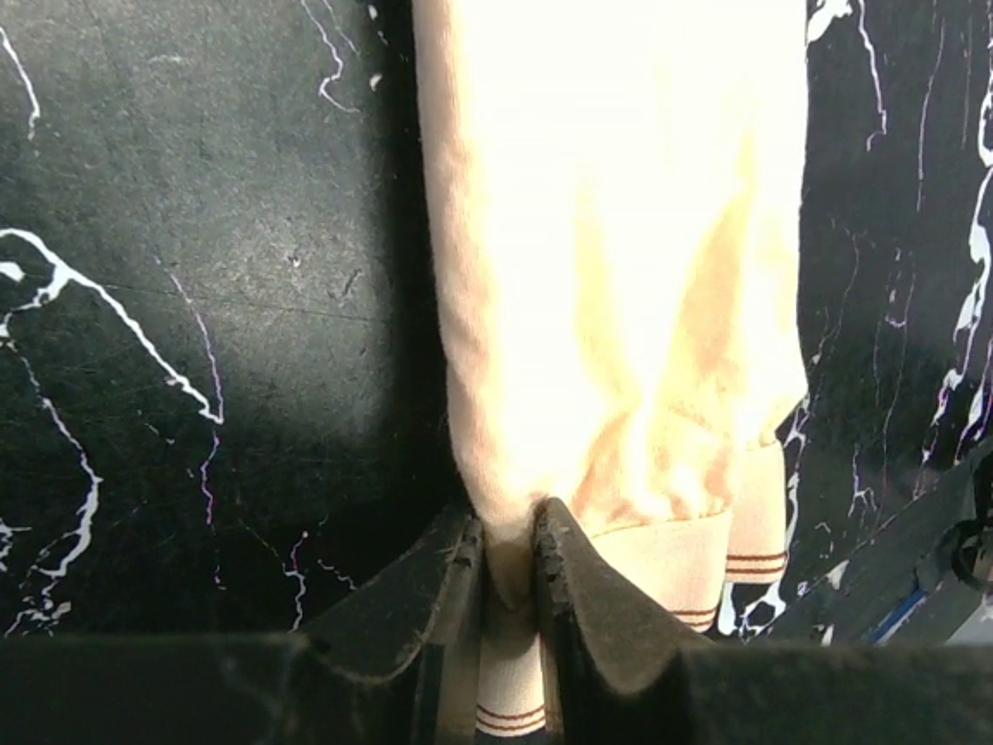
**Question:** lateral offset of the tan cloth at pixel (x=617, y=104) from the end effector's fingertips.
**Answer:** 1.9 cm right.

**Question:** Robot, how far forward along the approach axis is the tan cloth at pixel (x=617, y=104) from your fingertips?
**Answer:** 4.0 cm.

